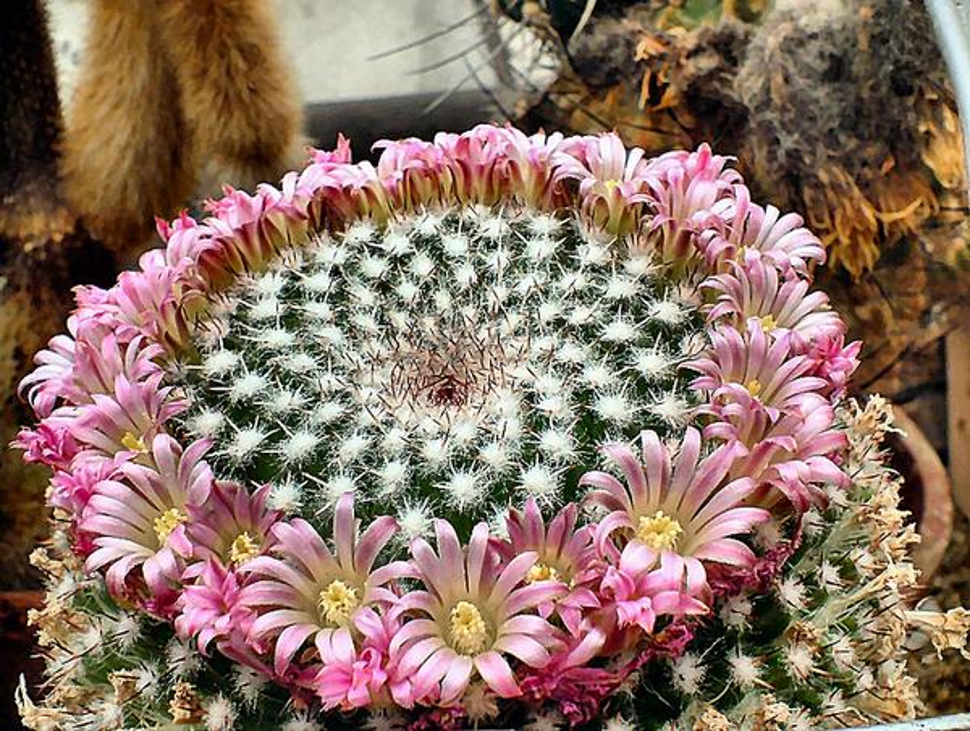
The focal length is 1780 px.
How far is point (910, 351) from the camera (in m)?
0.283
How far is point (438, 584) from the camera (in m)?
0.181
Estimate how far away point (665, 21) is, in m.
0.286
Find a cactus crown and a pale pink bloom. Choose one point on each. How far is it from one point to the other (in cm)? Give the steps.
Cactus crown: at (442, 364), depth ≈ 20.6 cm
Pale pink bloom: at (678, 503), depth ≈ 18.9 cm
Gap in the image plane ≈ 2.9 cm
Depth gap = 20.6 - 18.9 = 1.7 cm
Straight-line distance = √(gap in the image plane² + depth gap²) = √(2.9² + 1.7²) = 3.4 cm
